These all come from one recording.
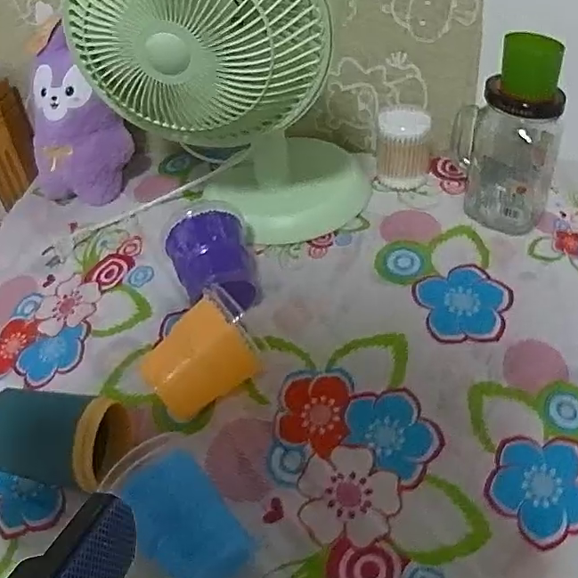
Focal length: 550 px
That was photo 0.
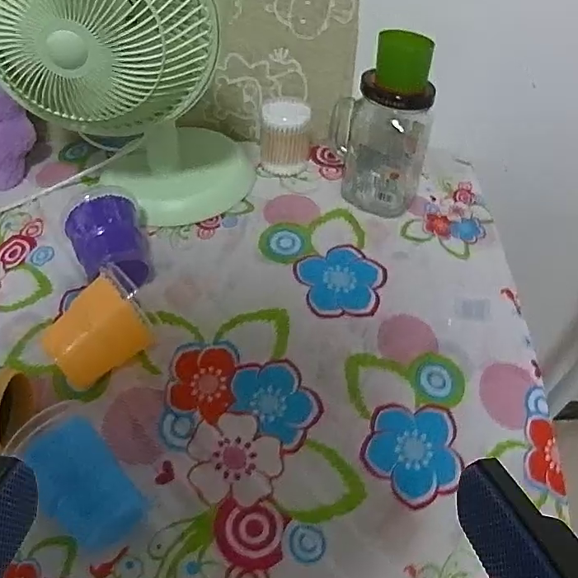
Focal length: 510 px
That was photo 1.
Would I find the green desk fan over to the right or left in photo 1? Left.
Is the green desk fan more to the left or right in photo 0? Left.
